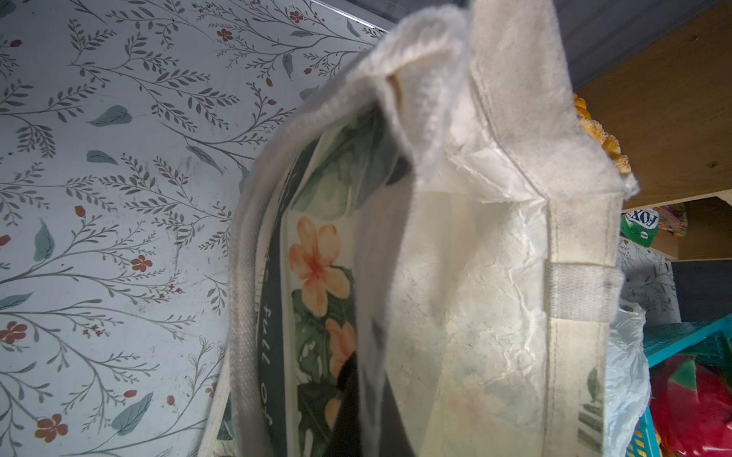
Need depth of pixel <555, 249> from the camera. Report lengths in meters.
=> 0.159
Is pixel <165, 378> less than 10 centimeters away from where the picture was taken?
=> no
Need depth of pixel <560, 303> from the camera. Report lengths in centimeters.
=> 16.5
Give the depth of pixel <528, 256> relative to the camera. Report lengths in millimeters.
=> 164
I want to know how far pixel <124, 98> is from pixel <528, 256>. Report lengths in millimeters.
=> 376
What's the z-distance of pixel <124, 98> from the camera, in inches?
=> 9.8
